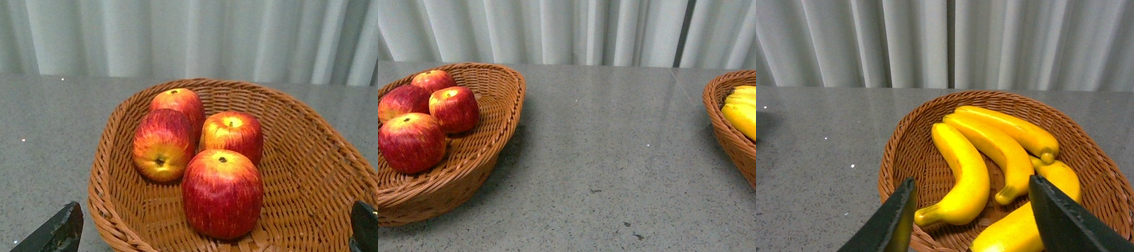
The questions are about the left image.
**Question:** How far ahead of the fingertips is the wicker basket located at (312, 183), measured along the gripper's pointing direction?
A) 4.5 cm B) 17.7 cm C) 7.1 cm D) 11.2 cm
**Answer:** B) 17.7 cm

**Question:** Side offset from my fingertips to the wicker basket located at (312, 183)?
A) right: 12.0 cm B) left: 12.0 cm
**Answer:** A) right: 12.0 cm

